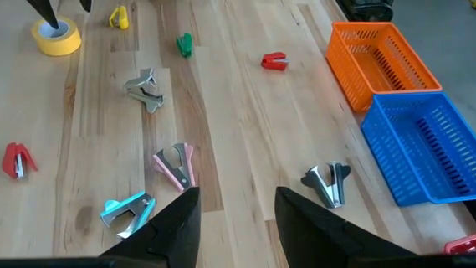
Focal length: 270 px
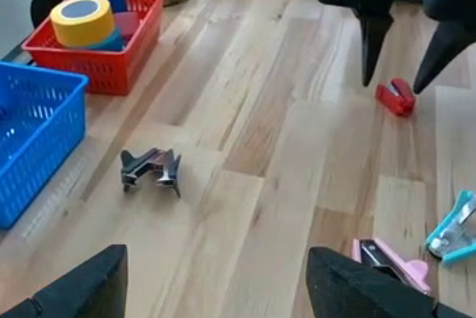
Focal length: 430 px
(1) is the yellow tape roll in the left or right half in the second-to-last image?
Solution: left
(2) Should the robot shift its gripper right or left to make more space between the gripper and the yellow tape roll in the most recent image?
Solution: right
